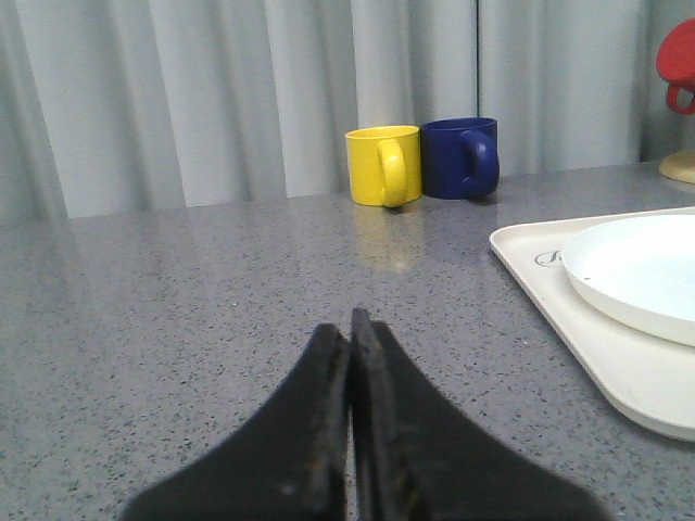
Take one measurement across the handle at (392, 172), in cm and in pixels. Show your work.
Actual size ≈ 7.4 cm
Edges: (390, 139), (395, 206)
Size in the image = √((395 - 390)² + (206 - 139)²) = 67 px
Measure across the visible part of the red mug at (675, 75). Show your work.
Actual size ≈ 8.6 cm
Edges: (675, 26), (675, 111)
Size in the image = 111 - 26 = 85 px
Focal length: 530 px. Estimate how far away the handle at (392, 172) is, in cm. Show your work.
Distance from the camera = focal length · actual size / size in the image = 530 · 7.4 / 67 = 58.5 cm
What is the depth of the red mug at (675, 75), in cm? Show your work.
Distance from the camera = focal length · actual size / size in the image = 530 · 8.6 / 85 = 53.6 cm
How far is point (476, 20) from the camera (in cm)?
64.0
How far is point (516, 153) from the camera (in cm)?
69.5
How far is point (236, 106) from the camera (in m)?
0.697
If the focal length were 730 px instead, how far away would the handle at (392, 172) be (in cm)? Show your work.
Distance from the camera = focal length · actual size / size in the image = 730 · 7.4 / 67 = 80.6 cm
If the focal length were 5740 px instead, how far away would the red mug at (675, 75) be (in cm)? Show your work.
Distance from the camera = focal length · actual size / size in the image = 5740 · 8.6 / 85 = 580.8 cm
